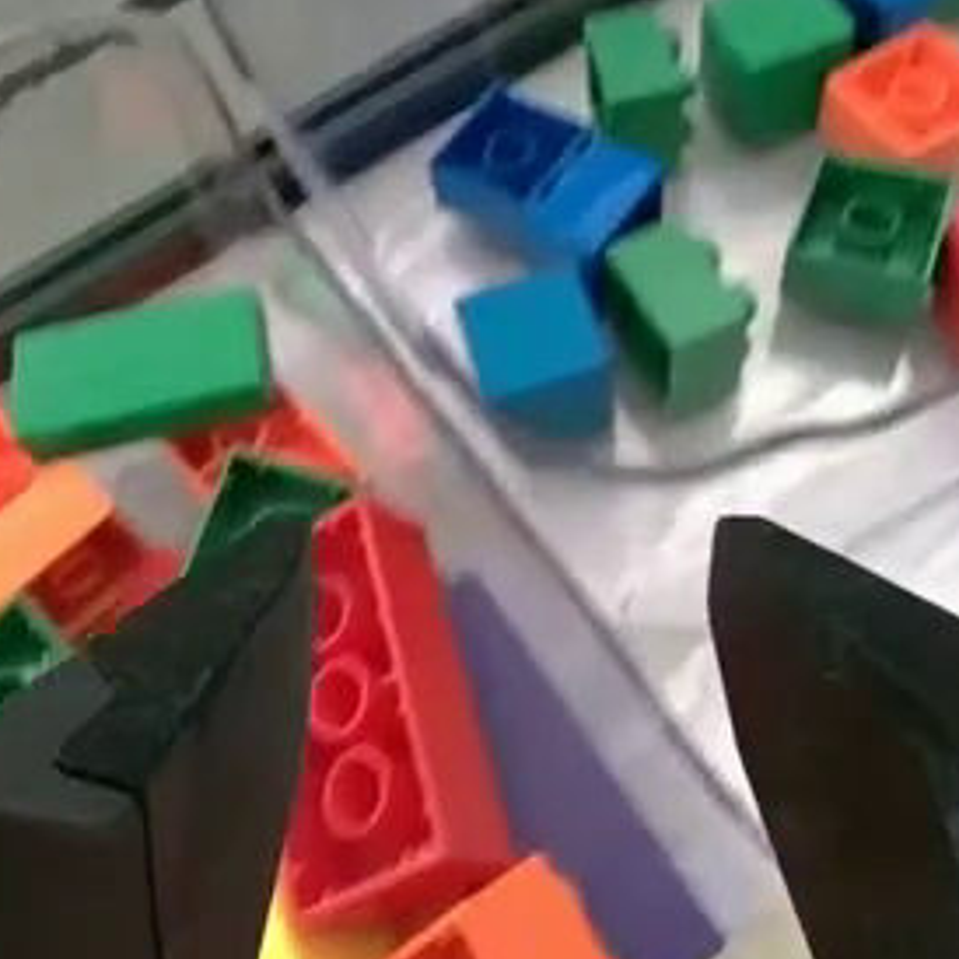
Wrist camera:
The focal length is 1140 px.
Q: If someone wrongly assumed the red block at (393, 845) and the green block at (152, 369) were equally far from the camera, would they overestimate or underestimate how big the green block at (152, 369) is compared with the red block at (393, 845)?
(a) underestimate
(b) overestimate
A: (a) underestimate
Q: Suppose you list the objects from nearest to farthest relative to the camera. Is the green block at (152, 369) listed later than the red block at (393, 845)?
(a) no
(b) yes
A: (b) yes
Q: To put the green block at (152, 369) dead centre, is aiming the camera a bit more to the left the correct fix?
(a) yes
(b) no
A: (a) yes
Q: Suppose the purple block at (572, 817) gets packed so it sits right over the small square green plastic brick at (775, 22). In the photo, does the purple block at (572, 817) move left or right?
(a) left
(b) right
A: (b) right
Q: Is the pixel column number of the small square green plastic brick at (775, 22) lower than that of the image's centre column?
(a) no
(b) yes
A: (a) no
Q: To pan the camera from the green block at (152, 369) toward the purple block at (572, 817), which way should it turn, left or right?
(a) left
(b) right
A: (b) right
